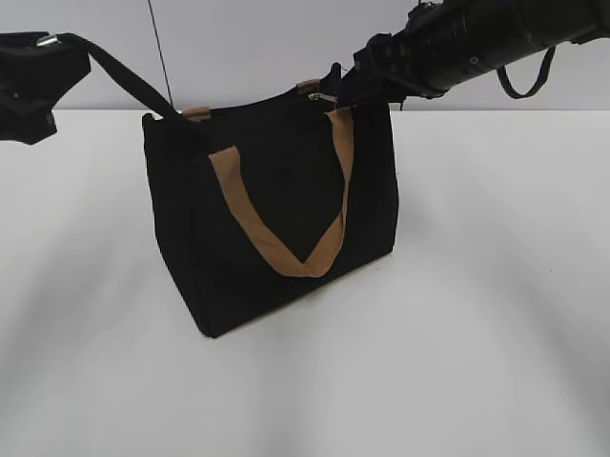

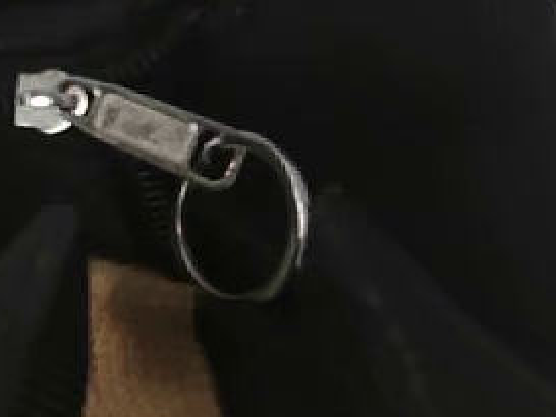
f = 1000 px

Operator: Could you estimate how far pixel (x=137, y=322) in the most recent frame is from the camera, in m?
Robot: 0.129
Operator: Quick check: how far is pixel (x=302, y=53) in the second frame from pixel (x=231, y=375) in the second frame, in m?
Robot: 0.045
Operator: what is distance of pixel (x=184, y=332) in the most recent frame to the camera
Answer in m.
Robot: 0.133
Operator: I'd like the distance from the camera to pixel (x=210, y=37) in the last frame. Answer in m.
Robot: 0.136
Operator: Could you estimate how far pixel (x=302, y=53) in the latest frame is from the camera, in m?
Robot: 0.139
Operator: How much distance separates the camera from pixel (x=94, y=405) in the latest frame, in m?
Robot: 0.133
